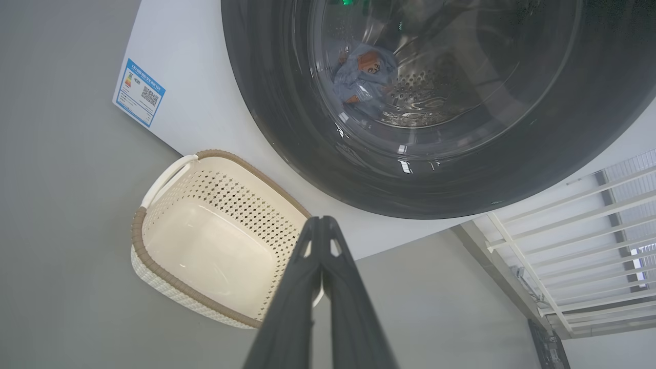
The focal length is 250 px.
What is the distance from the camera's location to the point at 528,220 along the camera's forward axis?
1073 mm

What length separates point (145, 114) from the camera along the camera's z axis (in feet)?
1.352

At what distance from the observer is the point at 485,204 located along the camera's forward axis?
1.158ft

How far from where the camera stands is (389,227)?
1.581 ft

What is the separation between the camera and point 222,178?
433mm

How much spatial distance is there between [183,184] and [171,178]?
5.5cm

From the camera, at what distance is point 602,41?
22.5 centimetres

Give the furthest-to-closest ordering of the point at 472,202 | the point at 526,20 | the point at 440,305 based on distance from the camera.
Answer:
the point at 440,305, the point at 472,202, the point at 526,20

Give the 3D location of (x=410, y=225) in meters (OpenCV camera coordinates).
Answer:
(0.154, 0.089, 0.467)

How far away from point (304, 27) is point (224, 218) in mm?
367

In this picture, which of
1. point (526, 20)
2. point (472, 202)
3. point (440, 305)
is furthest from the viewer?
point (440, 305)

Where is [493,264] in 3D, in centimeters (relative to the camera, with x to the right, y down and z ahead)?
(83.0, 43.0, 123.4)

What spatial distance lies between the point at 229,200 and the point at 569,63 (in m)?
0.516

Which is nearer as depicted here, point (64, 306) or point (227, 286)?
point (64, 306)

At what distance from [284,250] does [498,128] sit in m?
0.420

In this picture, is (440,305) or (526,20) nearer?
(526,20)

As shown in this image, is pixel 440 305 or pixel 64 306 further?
pixel 440 305

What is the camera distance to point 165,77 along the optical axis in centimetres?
35.9

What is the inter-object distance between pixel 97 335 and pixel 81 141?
284 millimetres

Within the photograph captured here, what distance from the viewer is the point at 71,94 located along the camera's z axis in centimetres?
38.7

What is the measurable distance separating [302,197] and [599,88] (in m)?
0.421

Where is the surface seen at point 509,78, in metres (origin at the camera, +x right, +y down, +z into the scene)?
(0.226, -0.125, 0.304)

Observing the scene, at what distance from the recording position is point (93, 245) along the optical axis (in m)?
0.331
